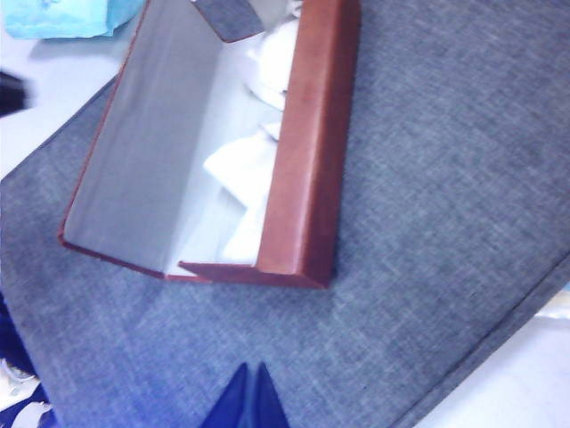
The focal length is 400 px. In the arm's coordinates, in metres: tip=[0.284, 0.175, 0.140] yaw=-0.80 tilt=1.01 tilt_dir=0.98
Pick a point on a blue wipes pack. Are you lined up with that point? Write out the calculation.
Blue wipes pack: at (28, 18)
Going straight down, the gripper lands at: (335, 385)
Error right in the picture ≈ -0.243 m
Error up in the picture ≈ 0.274 m
Picture right, in the arm's axes = (cos(yaw), sin(yaw)) = (cos(-0.80), sin(-0.80)) = (0.697, -0.717)
Picture up, in the arm's axes = (-sin(yaw), cos(yaw)) = (0.717, 0.697)
Move = error right × picture right + error up × picture up = -0.243 × (0.697, -0.717) + 0.274 × (0.717, 0.697) = (0.027, 0.365) m
New position = tip + move = (0.284, 0.175) + (0.027, 0.365) = (0.311, 0.540) m
Length of the move = √(0.027² + 0.365²) = 0.366 m
Lined up (within 0.02 m)? 0.366 ≥ 0.02, so no
